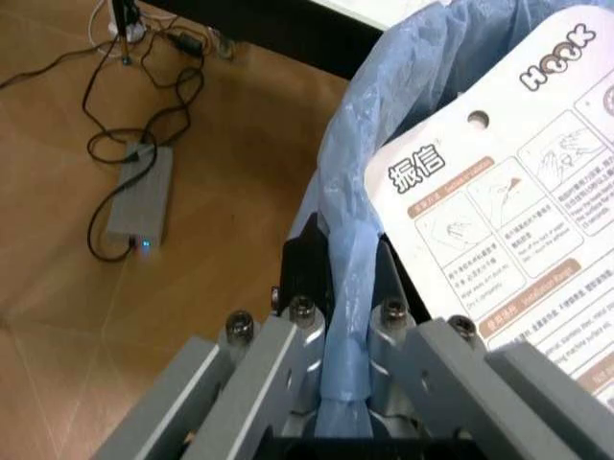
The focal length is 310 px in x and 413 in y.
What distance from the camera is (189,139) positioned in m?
1.068

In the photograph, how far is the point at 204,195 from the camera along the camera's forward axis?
100.4 cm

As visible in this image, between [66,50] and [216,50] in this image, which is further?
[216,50]

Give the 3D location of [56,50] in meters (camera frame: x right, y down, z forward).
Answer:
(-0.850, -0.464, 1.059)

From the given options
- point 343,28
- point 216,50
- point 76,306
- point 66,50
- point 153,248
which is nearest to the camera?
point 343,28

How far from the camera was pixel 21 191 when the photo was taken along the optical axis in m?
0.849

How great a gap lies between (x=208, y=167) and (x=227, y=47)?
0.447 metres

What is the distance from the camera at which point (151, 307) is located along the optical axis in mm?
826

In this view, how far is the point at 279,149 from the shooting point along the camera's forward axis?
1.171m

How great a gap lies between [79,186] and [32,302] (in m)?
0.270

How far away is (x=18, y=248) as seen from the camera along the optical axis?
0.790m

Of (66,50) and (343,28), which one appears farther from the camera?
(66,50)

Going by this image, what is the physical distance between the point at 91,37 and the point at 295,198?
861 mm

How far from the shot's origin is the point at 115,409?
0.715m

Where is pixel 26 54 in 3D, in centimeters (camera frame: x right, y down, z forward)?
(-91.9, -43.8, 102.5)

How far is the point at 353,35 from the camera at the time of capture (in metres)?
0.204

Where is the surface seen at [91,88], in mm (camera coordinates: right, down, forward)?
(-711, -357, 1033)

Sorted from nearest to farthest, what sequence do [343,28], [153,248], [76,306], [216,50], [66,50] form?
[343,28], [76,306], [153,248], [66,50], [216,50]

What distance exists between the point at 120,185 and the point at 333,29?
87.9cm

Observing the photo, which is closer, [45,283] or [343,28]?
[343,28]

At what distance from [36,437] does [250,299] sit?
514 mm

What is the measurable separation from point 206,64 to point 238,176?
0.425 meters

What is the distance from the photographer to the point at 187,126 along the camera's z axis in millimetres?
1087
